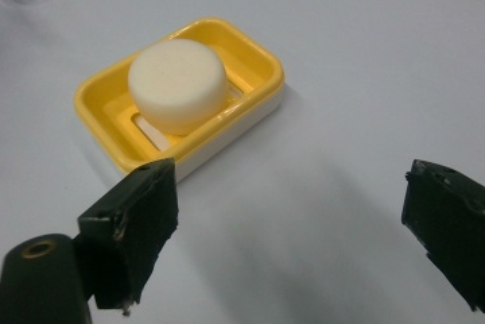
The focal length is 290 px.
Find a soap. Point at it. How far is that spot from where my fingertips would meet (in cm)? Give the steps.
Where the fingertips would meet: pixel (284, 178), depth ≈ 11.2 cm
Soap: pixel (177, 70), depth ≈ 18.8 cm
Ahead = object depth - fingertip depth = 18.8 - 11.2 = 7.6 cm
Right of the fingertips ≈ -6.3 cm
Down from the fingertips ≈ -6.5 cm
Total distance = √(ahead² + right² + down²) = √(7.6² + (-6.3)² + (-6.5)²) = 11.8 cm
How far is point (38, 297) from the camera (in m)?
0.05
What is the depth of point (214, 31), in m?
0.23
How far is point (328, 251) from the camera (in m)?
0.18
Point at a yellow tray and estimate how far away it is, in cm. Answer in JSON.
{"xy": [125, 135], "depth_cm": 20.5}
